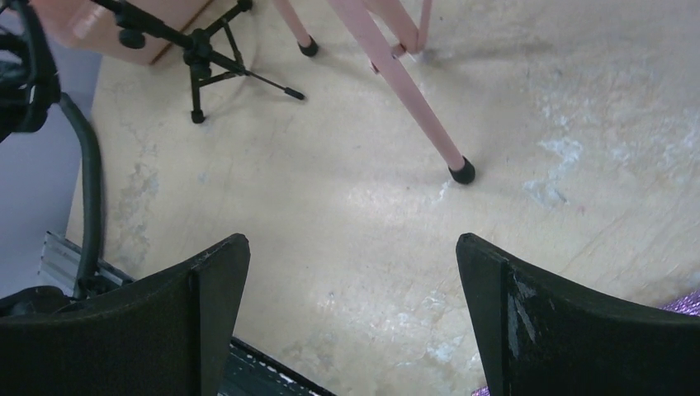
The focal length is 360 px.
Operator: Is the surface at 318,101 further away from the camera than the surface at 561,132? True or false?
Robot: True.
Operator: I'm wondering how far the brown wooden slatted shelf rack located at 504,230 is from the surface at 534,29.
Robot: No brown wooden slatted shelf rack in view.
